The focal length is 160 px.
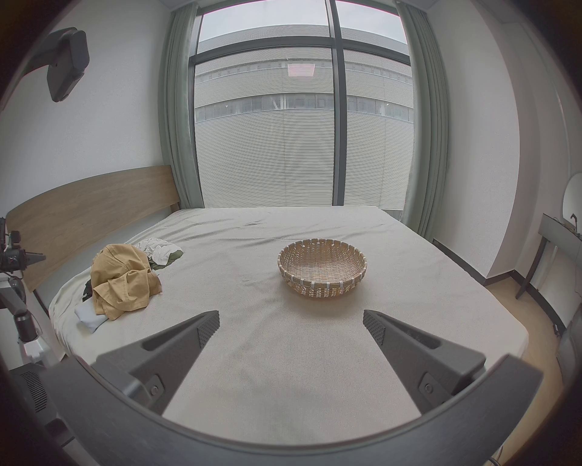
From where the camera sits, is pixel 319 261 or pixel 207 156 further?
pixel 207 156

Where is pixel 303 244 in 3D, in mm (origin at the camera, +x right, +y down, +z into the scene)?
(47, 39, 590)

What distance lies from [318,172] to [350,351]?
1.409m

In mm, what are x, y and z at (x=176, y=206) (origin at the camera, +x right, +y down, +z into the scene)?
(-1186, -277, 1401)

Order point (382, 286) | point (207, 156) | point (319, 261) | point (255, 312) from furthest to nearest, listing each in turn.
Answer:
point (207, 156) → point (319, 261) → point (382, 286) → point (255, 312)

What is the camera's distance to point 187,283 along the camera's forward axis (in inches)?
18.98

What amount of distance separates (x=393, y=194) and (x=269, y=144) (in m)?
1.262

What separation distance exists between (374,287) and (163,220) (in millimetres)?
1564

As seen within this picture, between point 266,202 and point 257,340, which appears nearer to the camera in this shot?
point 257,340

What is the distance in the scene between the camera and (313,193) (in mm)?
1483

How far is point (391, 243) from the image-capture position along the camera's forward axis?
0.698m

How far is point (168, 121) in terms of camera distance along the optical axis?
1.054 metres

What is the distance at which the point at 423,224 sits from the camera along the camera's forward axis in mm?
1258

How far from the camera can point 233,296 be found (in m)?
0.437

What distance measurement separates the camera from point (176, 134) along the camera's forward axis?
1109 mm

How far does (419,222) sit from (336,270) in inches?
53.01

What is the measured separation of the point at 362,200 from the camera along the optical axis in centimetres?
138.4

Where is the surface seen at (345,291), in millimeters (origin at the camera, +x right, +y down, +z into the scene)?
(143, 151, 389)

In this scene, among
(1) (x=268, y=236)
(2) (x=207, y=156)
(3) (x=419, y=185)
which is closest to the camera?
(1) (x=268, y=236)

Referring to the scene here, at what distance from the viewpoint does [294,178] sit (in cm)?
143.5

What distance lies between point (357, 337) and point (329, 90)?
173.4 cm

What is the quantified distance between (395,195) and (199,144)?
199.0 centimetres

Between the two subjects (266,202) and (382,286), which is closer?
(382,286)
